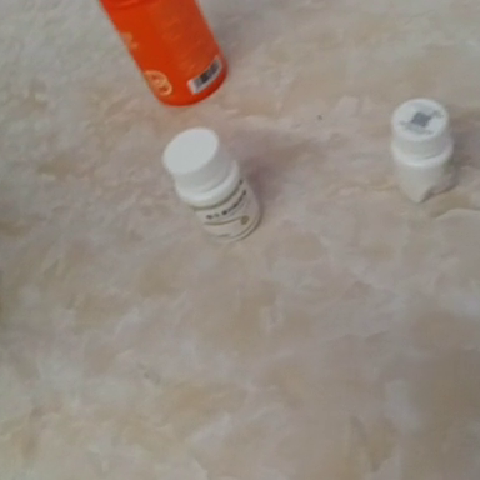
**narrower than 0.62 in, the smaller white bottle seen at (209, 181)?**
no

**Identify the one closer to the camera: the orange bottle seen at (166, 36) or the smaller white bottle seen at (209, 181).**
the smaller white bottle

